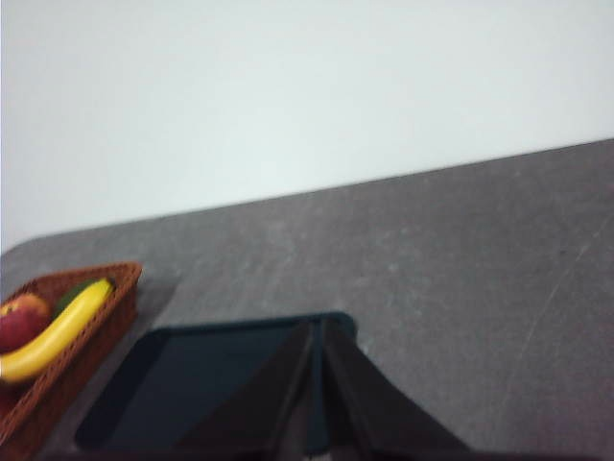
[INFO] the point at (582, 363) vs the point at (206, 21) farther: the point at (206, 21)
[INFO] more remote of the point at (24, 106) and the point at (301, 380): the point at (24, 106)
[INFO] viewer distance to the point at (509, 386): 35.8 cm
